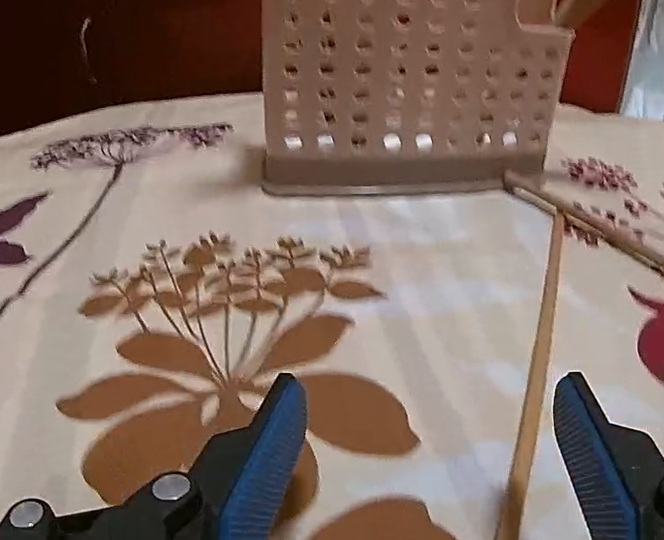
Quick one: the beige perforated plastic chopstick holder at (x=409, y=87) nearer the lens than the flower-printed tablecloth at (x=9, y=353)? No.
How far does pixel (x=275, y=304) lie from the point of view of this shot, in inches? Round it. Approximately 9 in.
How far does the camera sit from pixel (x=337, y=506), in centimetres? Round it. 14 cm from the camera.
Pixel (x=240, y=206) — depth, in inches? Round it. Looks like 12 in.
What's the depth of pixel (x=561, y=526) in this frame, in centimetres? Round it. Depth: 13 cm.
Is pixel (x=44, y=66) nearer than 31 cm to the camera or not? No.
